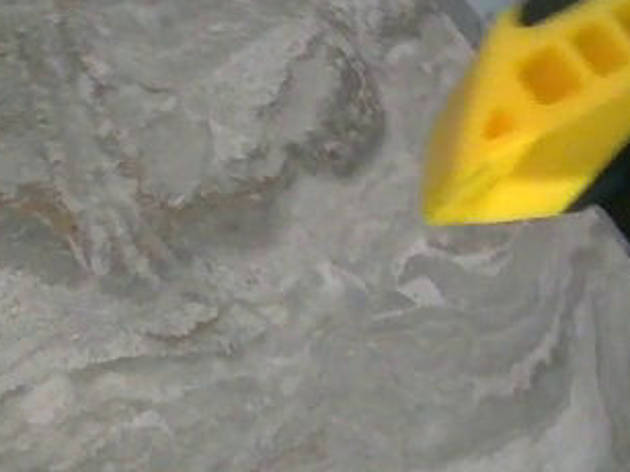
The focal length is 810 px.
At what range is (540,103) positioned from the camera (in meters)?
0.146

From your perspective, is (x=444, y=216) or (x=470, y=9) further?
(x=470, y=9)

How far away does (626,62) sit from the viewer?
0.143m

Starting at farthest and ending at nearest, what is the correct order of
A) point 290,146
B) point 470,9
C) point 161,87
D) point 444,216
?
point 470,9 → point 290,146 → point 161,87 → point 444,216

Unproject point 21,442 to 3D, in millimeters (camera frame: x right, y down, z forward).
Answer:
(-115, 81, 323)

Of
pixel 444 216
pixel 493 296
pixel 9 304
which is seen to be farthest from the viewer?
pixel 493 296

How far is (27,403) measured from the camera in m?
0.332

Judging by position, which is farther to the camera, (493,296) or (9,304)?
(493,296)

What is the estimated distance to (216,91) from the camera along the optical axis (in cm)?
46.7

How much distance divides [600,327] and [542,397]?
0.339 ft

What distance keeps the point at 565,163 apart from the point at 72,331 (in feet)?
0.841

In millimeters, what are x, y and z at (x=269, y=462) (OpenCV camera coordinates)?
(-21, 107, 380)

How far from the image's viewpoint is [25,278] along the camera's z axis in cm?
35.5

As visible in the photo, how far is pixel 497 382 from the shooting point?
19.36 inches

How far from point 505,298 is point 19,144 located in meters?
0.314

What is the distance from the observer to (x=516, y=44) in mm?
143

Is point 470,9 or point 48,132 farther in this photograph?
point 470,9

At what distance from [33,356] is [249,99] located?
8.01 inches

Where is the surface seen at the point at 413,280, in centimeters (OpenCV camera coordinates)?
(6.1, 2.7, 49.1)

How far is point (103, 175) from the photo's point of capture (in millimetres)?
400

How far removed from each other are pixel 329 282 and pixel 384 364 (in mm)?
55

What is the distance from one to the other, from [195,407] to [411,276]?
17.4 cm

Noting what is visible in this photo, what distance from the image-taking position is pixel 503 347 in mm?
511
